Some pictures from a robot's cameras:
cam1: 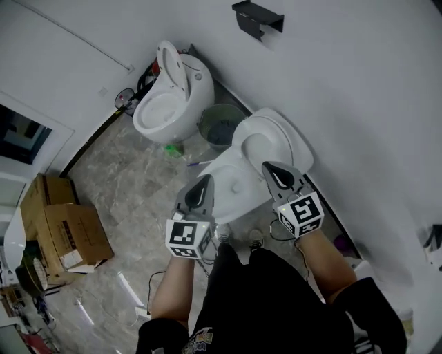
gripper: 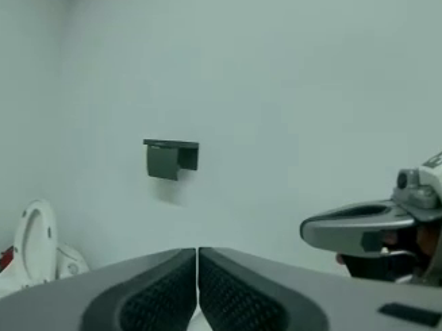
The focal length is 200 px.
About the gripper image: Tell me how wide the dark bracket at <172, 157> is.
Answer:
129 millimetres
